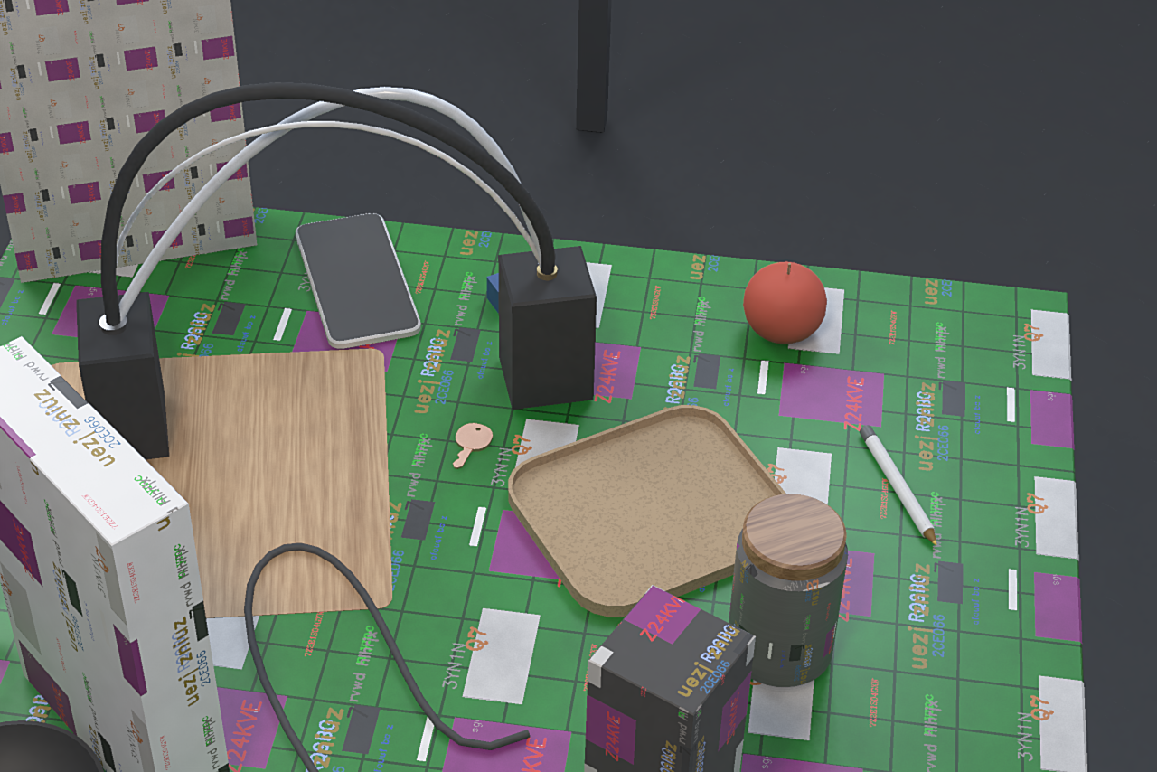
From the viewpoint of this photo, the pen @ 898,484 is 1.60 m away.
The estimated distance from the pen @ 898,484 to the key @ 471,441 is 0.33 m.
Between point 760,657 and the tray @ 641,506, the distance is 0.19 m.
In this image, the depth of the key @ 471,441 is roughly 1.63 m.
